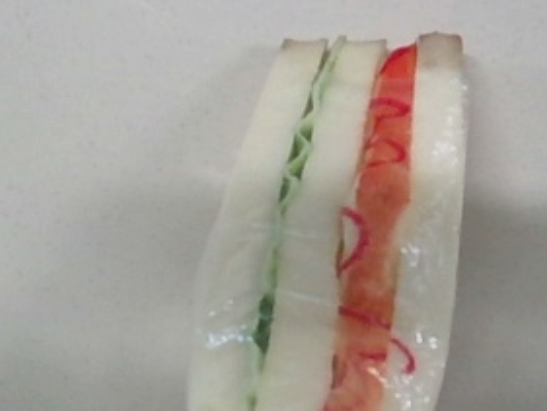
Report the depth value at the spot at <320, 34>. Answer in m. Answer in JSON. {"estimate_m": 0.205}
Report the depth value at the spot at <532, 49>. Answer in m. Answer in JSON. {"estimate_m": 0.201}
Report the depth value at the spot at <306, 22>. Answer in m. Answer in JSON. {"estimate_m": 0.205}
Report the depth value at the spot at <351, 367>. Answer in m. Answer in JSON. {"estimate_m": 0.125}
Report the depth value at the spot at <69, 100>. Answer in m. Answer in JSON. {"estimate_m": 0.214}
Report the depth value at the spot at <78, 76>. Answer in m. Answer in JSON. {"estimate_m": 0.213}
